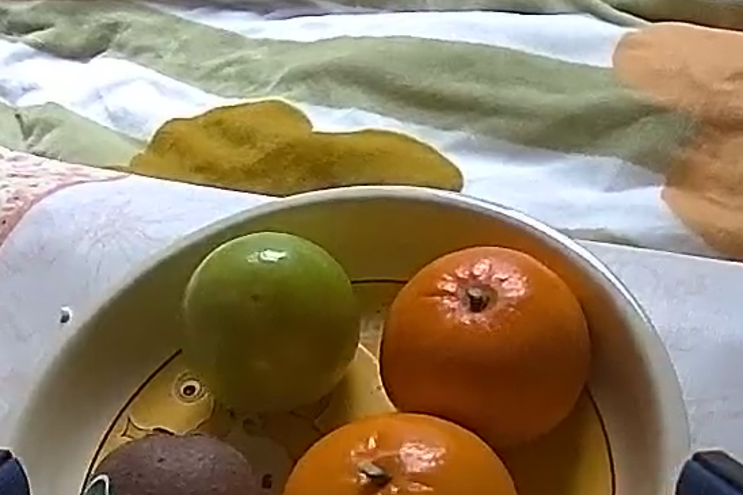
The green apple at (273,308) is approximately 2.1 inches in width.
